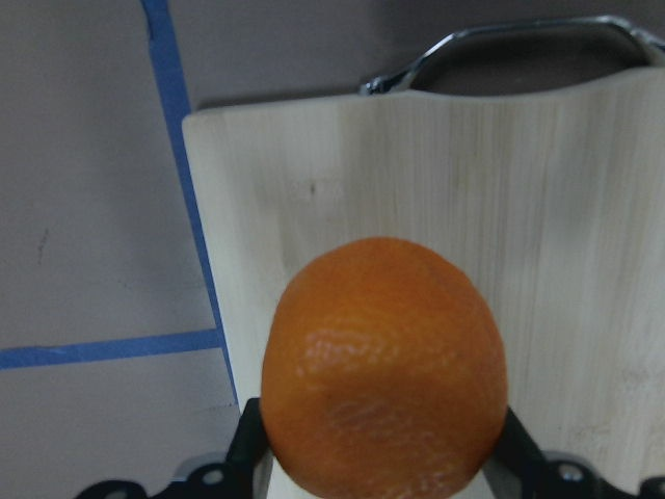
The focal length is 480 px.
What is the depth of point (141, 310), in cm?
23.4
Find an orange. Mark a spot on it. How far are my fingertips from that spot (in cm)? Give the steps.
Where the fingertips would meet: pixel (372, 423), depth ≈ 16.0 cm
Orange: pixel (384, 405), depth ≈ 11.1 cm
Forward = object depth - fingertip depth = 11.1 - 16.0 = -4.9 cm
Right of the fingertips ≈ -0.1 cm
Down from the fingertips ≈ -2.2 cm
Straight-line distance = √(forward² + right² + down²) = √((-4.9)² + (-0.1)² + (-2.2)²) = 5.4 cm
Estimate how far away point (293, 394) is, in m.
0.117
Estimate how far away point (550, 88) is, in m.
0.191
